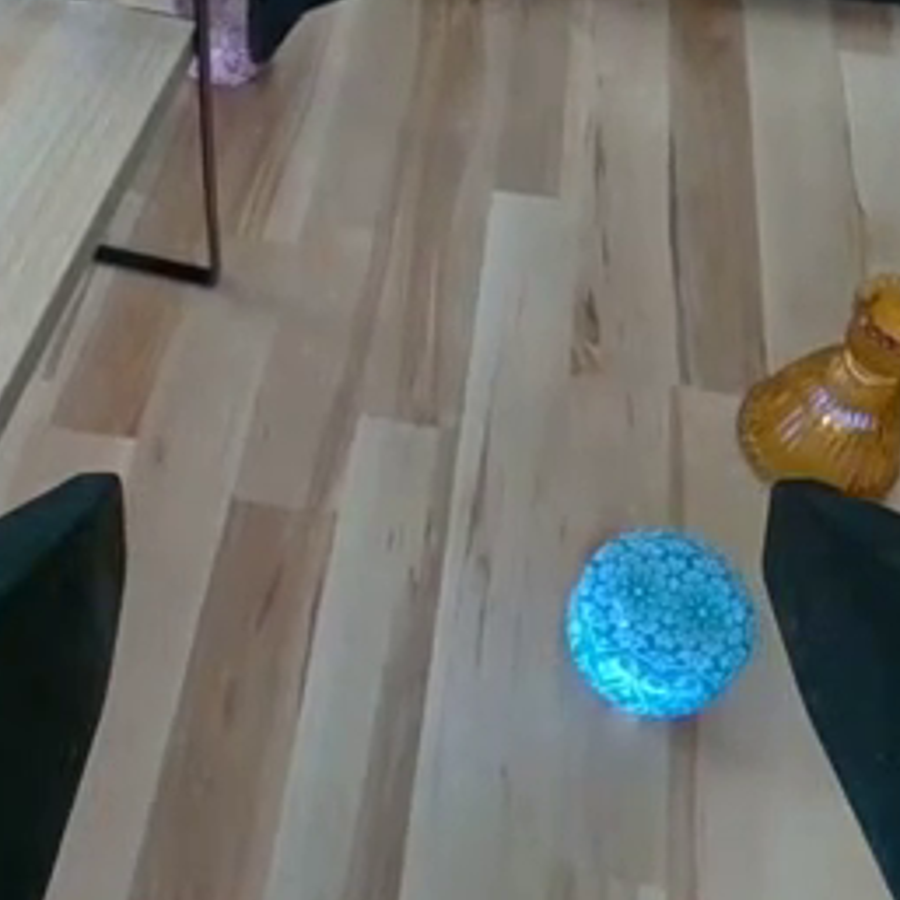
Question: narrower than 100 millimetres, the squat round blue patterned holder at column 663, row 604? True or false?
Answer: True.

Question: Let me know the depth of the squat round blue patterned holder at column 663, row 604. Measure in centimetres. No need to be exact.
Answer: 40 centimetres.

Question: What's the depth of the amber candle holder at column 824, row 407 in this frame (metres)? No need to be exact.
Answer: 0.46 metres.

